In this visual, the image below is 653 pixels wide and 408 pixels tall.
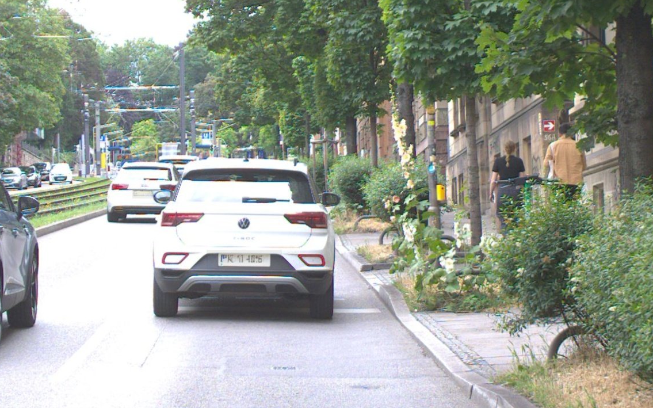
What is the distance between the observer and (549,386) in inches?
454

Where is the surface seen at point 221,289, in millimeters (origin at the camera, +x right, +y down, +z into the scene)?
(-969, 782, 18157)

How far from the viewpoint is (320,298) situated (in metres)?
18.5

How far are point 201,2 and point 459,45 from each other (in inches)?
1049

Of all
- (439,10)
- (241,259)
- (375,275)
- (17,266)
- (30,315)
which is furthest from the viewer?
(375,275)

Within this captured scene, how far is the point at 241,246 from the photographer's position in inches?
715

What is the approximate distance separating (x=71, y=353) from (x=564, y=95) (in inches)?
218

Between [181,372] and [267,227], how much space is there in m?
3.79

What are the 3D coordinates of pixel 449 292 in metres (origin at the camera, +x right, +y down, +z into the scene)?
(1.23, 0.88, 19.84)

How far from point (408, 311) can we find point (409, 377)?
565 centimetres

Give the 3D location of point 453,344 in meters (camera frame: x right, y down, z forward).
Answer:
(1.05, 1.15, 16.24)

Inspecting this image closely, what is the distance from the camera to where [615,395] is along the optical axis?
11.1 m

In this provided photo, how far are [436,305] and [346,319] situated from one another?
4.47 feet

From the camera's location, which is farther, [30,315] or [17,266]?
[30,315]

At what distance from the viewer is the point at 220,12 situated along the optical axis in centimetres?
4724

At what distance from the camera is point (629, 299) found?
27.6ft

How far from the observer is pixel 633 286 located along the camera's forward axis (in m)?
8.48

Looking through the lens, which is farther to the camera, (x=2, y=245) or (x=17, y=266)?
(x=17, y=266)

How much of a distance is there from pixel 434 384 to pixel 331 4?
24658 millimetres

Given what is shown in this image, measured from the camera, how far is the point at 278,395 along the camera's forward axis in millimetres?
13050

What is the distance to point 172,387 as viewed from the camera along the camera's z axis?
13.5 meters

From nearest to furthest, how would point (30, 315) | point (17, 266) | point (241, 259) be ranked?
1. point (17, 266)
2. point (30, 315)
3. point (241, 259)

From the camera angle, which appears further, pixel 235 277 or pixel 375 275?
pixel 375 275
